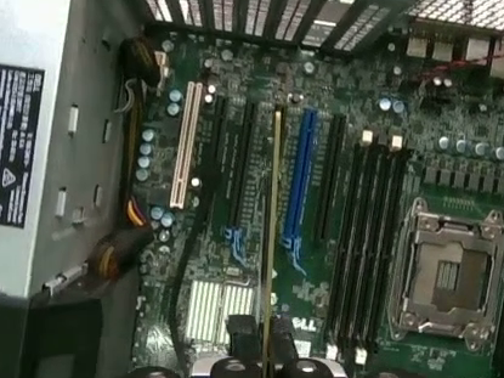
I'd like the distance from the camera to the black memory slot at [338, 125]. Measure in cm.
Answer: 33.2
